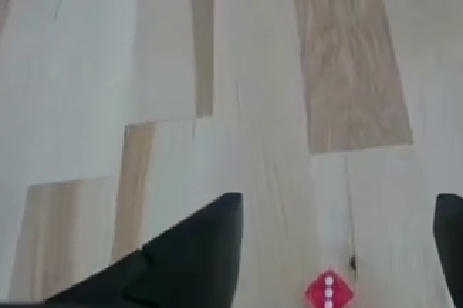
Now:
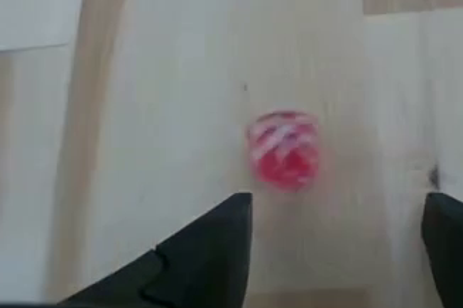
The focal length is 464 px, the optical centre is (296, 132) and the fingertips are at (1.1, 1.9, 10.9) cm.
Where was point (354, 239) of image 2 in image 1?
[303, 303]
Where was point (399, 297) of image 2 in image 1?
out of view
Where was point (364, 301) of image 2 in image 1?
out of view
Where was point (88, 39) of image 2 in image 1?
[128, 172]
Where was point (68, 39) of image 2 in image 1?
[114, 172]
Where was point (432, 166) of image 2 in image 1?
[351, 256]
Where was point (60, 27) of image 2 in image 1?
[108, 164]
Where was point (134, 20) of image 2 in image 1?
[158, 159]
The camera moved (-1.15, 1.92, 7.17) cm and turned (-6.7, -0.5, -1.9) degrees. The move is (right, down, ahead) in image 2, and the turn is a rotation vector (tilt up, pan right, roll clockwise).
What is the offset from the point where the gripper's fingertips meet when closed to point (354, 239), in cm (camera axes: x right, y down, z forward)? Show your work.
In image 1: (303, 303)
Lens distortion: small
Without the rotation = (303, 303) rotated by (6.7, 0.5, 1.9) degrees = (302, 244)
Disparity in x = 302 - 354 = -52 px
Pixels from centre = 302 - 296 = 6 px
Depth = (focal length * move right - pixels from centre * move ahead) / disparity = (464 * (-1.15) - 6 * 7.17) / (-52) = (-533.6 - 43.02) / (-52) = -576.62 / (-52) = 11.1 cm
Right of the camera = (x - centre x) * depth / focal length = (354 - 296) * 11.1 / 464 = 1.4 cm
Down from the camera = (y - centre y) * depth / focal length = (239 - 132) * 11.1 / 464 = 2.6 cm
From the fingertips = (right, down, depth) - fingertips = (1.4, 2.6, 11.1) - (1.1, 1.9, 10.9) = (0.3, 0.7, 0.2) cm
Between the fingers? yes
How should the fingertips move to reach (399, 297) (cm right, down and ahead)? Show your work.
In image 1: out of view, so can't triangulate
Estimated depth ~ 10.6 cm
Right of the camera = (x - centre x) * depth / focal length = (399 - 296) * 10.6 / 464 = 2.4 cm
Down from the camera = (y - centre y) * depth / focal length = (297 - 132) * 10.6 / 464 = 3.8 cm
From the fingertips = (right, down, depth) - fingertips = (2.4, 3.8, 10.6) - (1.1, 1.9, 10.9) = (1.3, 1.9, -0.3) cm
Between the fingers? maybe
